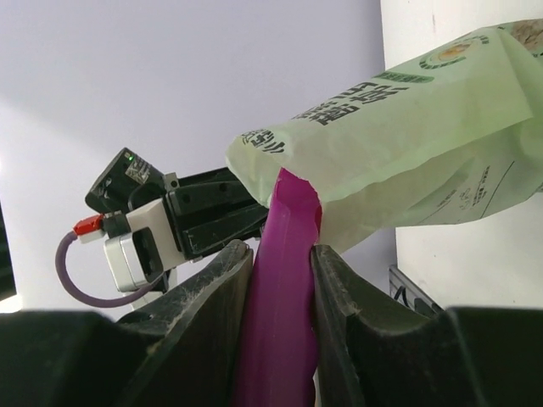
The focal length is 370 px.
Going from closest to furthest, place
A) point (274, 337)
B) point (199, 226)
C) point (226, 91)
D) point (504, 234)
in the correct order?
point (274, 337) → point (199, 226) → point (504, 234) → point (226, 91)

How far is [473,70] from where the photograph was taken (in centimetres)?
17.0

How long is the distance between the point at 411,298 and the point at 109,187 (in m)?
0.58

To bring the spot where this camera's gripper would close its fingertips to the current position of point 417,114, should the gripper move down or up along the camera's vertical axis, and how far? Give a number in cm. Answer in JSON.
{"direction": "up", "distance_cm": 5.9}

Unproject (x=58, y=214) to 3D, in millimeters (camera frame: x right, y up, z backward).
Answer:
(-501, -27, -880)

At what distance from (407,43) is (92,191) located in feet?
1.80

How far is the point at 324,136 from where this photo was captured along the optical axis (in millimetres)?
162

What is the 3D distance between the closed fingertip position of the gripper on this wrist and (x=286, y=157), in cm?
4.0

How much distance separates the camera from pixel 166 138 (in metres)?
0.85

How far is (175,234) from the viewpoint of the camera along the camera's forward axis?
1.055 feet

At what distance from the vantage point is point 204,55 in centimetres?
83.1

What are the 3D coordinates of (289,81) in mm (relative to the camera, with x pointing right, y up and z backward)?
(42, 277, -830)

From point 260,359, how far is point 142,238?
22.3cm

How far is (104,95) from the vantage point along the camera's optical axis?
847mm

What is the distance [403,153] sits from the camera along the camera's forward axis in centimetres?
16.2

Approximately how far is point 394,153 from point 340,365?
11.5 cm

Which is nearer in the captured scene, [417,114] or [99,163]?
[417,114]

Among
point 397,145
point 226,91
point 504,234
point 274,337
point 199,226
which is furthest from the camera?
point 226,91

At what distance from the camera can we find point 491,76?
0.17m

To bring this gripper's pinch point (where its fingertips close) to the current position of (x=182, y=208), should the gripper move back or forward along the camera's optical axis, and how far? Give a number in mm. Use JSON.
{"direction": "forward", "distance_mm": 160}

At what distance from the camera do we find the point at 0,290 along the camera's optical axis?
2.42 m

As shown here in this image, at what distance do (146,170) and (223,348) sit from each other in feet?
1.08

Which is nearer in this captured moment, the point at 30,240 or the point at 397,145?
the point at 397,145

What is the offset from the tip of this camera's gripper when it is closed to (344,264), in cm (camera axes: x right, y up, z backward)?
(1.8, -0.1, 3.8)

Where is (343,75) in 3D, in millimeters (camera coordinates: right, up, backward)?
(164, 293, -824)

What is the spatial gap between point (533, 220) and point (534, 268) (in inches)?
1.77

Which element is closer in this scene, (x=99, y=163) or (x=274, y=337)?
(x=274, y=337)
